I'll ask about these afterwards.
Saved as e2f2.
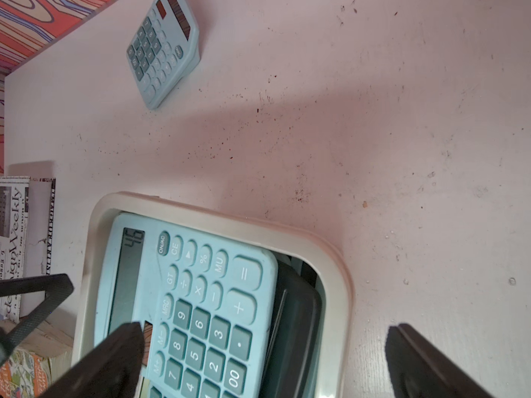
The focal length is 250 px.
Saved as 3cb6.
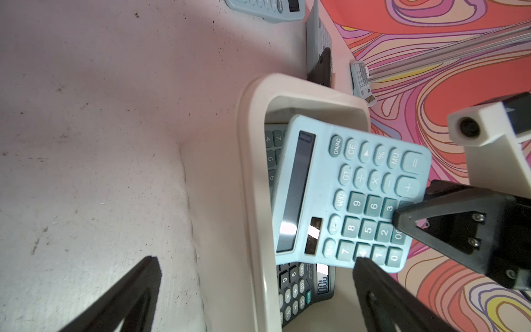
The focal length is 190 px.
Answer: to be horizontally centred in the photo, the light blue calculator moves left.
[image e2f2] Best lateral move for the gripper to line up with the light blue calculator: left.
